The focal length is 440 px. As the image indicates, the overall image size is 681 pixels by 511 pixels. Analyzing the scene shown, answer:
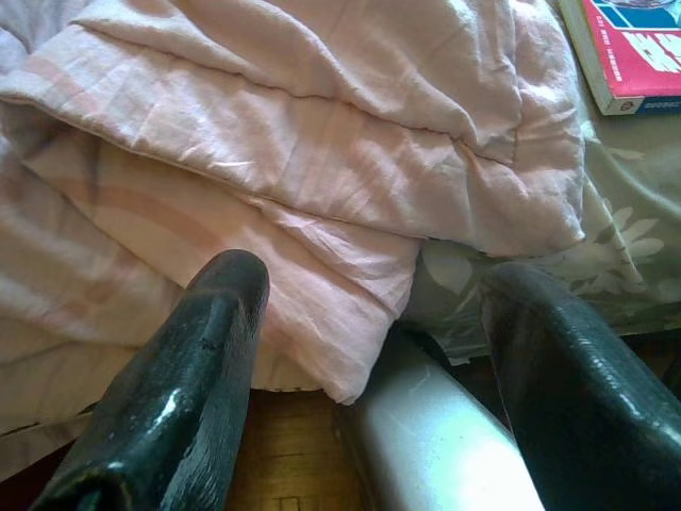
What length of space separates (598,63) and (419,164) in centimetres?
14.0

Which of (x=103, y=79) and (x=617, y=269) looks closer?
(x=103, y=79)

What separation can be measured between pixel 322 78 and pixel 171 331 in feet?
0.534

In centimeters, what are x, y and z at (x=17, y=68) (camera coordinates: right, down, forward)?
(-13.6, -7.9, 18.1)

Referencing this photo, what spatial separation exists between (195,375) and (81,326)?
184 mm

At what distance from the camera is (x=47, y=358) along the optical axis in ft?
0.703

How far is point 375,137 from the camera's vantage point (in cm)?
20.1

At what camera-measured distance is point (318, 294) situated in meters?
0.202

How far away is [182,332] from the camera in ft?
0.212

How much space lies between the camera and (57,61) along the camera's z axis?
0.618 feet

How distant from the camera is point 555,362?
67mm

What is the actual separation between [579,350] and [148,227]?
192mm

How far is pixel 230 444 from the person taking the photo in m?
0.072

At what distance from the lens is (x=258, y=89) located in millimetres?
201

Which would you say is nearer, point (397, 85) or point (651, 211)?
point (397, 85)

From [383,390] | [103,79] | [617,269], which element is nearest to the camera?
[103,79]

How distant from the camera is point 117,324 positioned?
21.2 cm

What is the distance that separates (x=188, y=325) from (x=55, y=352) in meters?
0.194

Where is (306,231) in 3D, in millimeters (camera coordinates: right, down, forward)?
(-15, -12, 202)

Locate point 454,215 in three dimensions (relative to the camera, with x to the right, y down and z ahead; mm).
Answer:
(57, -20, 210)

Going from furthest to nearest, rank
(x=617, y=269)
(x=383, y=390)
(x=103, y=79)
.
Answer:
(x=617, y=269)
(x=383, y=390)
(x=103, y=79)

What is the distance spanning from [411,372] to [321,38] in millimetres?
173

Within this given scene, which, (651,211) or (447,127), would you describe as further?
(651,211)
